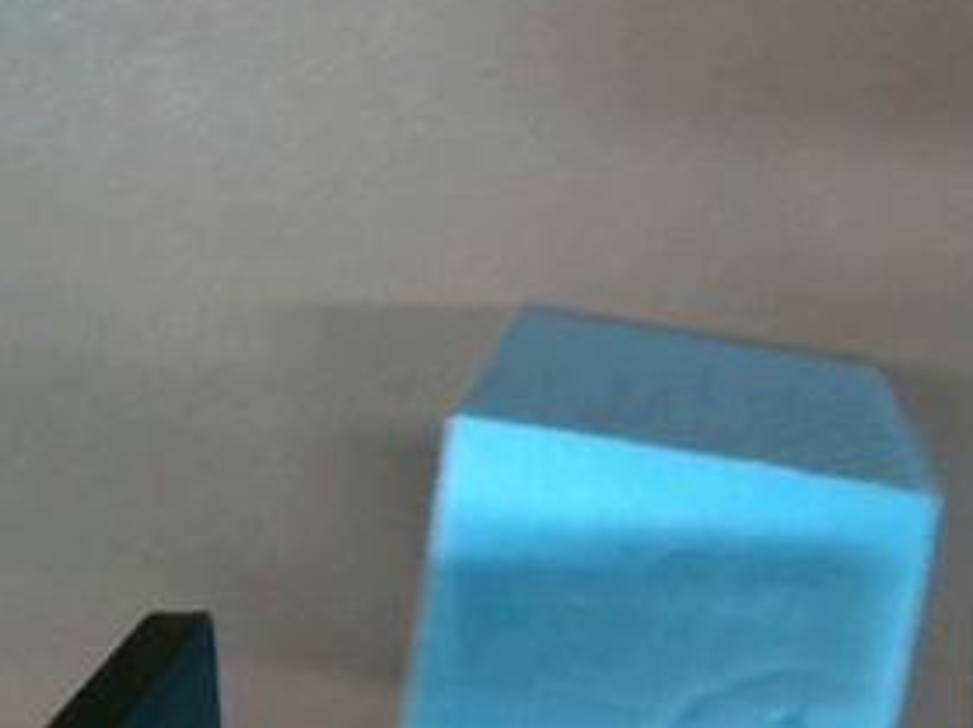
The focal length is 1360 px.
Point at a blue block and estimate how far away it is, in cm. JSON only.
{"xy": [680, 547], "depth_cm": 16.5}
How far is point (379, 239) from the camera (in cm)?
22.0
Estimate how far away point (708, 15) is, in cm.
21.5
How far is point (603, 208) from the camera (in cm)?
21.9
